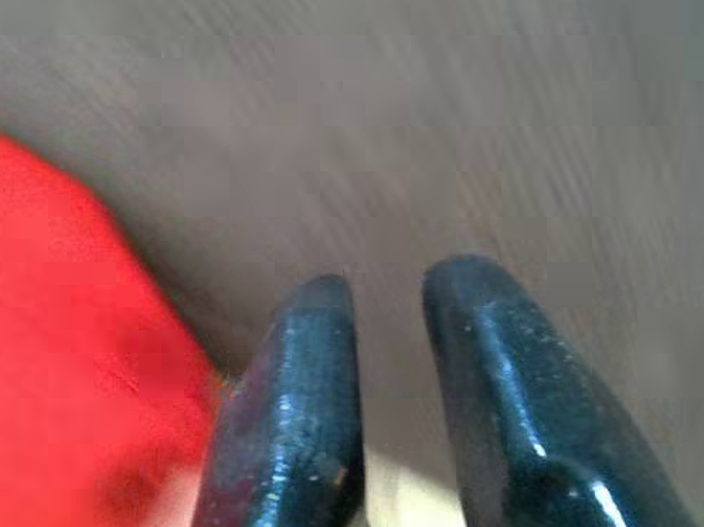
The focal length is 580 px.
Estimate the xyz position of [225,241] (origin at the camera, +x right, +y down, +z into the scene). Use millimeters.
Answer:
(-38, -7, 167)

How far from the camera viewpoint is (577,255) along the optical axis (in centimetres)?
15.0

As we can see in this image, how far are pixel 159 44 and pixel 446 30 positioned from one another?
0.272ft

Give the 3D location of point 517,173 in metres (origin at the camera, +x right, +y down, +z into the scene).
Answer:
(0.042, -0.023, 0.150)

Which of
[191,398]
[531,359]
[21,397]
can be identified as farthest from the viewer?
[191,398]

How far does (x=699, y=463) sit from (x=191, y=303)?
0.149 m

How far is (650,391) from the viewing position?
15.3 centimetres

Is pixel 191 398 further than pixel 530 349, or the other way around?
pixel 191 398

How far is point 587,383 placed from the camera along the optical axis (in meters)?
0.065

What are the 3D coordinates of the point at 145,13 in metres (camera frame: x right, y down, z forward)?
(-0.062, -0.074, 0.168)

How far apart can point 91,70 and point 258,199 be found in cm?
6.7

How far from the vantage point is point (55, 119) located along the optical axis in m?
0.173

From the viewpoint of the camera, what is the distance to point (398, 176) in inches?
6.08

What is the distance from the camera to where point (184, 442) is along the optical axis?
15.0cm

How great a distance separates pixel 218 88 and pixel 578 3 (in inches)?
3.86

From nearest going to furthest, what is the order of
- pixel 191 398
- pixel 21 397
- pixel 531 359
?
pixel 531 359 < pixel 21 397 < pixel 191 398

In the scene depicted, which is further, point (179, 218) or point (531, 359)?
point (179, 218)

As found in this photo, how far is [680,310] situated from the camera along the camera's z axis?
0.487 ft

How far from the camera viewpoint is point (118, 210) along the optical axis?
0.565 ft

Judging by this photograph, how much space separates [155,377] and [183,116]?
75 mm

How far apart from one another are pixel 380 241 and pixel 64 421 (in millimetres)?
93

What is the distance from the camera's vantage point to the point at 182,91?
16.5cm

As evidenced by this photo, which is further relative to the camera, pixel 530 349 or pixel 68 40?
pixel 68 40
